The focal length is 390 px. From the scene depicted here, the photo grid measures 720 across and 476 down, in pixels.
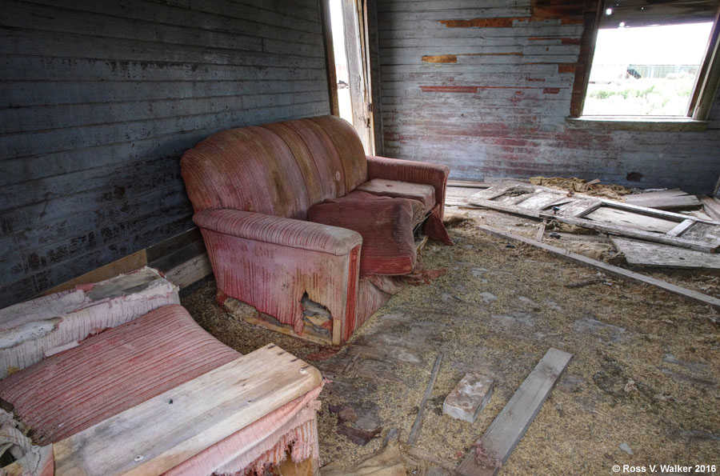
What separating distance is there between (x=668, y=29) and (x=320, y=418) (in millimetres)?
4946

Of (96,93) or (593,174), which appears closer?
(96,93)

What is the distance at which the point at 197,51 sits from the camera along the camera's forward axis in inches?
92.2

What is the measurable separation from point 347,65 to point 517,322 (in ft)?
12.8

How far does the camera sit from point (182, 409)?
836 millimetres

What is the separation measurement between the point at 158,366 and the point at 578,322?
2.05 metres

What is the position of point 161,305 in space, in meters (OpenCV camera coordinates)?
(-0.71, 0.24, 1.41)

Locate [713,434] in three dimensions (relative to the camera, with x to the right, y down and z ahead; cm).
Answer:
(131, 73, 145)

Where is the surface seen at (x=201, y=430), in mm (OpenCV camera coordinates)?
(-315, 383, 779)

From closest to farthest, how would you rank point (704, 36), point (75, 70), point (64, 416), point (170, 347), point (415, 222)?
point (64, 416) < point (170, 347) < point (75, 70) < point (415, 222) < point (704, 36)

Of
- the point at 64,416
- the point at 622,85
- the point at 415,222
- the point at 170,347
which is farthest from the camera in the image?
the point at 622,85

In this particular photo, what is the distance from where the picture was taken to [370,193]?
2.99 metres

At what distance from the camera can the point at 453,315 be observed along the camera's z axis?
2236 millimetres

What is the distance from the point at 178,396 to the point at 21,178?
134cm

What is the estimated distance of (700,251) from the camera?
2.82 m

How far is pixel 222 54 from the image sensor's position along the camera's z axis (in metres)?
2.52

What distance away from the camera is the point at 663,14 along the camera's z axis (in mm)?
3893

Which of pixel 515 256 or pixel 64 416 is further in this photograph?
pixel 515 256

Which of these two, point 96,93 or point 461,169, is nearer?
point 96,93

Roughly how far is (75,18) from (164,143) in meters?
0.66

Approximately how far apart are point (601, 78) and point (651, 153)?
1009 millimetres

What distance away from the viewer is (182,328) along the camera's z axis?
1267mm

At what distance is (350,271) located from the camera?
1.80 metres
